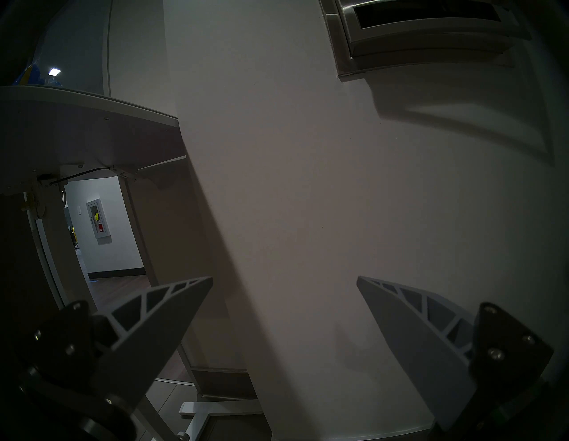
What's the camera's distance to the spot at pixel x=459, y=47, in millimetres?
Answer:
249 millimetres
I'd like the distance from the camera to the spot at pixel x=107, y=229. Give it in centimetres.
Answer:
270.6 centimetres
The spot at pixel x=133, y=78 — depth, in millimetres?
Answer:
629 millimetres
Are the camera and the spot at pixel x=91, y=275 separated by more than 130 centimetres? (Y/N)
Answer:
Y
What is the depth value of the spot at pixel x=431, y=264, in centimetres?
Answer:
34.8 centimetres
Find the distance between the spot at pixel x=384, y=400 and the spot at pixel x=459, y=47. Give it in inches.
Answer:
27.8 inches
